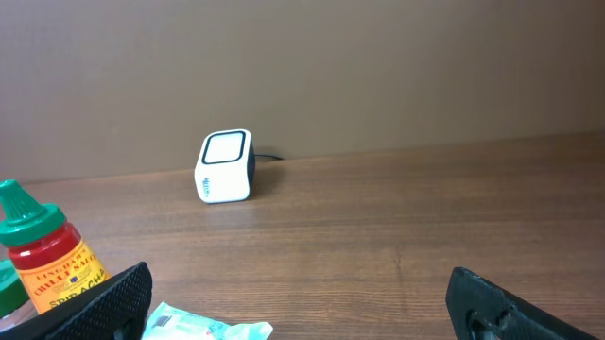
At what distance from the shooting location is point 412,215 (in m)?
0.418

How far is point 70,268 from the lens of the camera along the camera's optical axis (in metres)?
0.239

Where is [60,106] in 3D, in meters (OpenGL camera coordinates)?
(-0.497, 0.131, -0.632)

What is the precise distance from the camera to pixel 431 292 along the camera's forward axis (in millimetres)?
302

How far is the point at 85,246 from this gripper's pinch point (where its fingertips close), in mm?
246

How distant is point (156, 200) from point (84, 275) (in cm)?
32.5

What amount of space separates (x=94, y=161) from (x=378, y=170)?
2.038 ft

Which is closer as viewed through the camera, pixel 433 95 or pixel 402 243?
pixel 402 243

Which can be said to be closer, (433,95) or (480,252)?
(480,252)

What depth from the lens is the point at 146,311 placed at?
0.092 metres

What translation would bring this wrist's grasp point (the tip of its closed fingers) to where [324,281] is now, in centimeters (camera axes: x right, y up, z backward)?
(2.8, -8.8, -23.9)

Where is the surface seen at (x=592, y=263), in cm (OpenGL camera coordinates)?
(29.6, -9.5, -30.8)

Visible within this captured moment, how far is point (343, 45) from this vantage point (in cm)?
54.1

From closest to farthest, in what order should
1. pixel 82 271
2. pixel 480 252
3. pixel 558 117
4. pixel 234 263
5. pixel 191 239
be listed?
1. pixel 82 271
2. pixel 480 252
3. pixel 234 263
4. pixel 191 239
5. pixel 558 117

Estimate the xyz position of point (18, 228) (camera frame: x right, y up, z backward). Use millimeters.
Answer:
(-204, -43, -221)

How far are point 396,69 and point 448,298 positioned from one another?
0.523 metres

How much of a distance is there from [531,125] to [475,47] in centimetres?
19.4

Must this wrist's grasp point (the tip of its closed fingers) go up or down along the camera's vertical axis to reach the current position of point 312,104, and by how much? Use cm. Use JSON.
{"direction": "up", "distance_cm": 16.0}

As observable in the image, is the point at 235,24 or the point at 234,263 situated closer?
the point at 234,263

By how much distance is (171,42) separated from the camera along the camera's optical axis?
1.836 ft

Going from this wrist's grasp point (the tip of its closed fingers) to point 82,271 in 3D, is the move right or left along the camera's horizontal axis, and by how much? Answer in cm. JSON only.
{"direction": "left", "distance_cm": 17.6}

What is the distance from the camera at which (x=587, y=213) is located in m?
0.373

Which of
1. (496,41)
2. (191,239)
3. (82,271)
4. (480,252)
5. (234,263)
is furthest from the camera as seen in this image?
(496,41)

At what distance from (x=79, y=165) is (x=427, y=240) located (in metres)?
0.739

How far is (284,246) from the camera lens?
39.7cm

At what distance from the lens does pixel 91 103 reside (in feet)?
2.047

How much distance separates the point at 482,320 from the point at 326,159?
1.787 feet
